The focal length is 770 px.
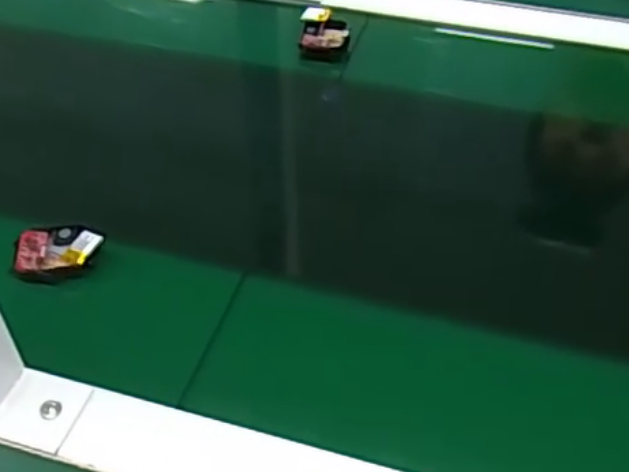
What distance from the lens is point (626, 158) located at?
3.548 ft

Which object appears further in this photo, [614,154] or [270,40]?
[614,154]

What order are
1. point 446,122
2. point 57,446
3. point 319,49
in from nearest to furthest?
point 57,446 < point 319,49 < point 446,122

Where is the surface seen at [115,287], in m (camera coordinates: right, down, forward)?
(-0.117, 0.030, 0.453)

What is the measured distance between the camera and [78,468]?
1.200 ft

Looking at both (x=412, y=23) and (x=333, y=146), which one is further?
(x=333, y=146)

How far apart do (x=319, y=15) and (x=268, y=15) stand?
0.07m

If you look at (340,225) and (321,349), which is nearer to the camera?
(321,349)

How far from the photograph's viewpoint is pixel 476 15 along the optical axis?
67.1 centimetres

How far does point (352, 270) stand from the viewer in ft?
3.22

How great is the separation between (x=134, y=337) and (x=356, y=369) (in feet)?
0.41

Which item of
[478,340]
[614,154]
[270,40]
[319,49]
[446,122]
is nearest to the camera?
[478,340]

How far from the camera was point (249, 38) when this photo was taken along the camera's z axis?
26.97 inches

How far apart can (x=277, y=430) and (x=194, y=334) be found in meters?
0.07

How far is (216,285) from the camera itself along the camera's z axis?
44.9 centimetres

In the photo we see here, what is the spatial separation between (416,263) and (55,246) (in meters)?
0.59

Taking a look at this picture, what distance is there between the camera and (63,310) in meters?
0.44

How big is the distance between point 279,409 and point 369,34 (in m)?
0.34

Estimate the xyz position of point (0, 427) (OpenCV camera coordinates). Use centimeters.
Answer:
(-15.2, 9.3, 37.7)

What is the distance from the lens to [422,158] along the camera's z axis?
951 millimetres

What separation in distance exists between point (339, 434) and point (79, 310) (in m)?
0.16

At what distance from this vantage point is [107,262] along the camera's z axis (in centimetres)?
46.1

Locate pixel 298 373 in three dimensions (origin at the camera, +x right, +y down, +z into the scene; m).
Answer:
(-0.009, 0.074, 0.422)
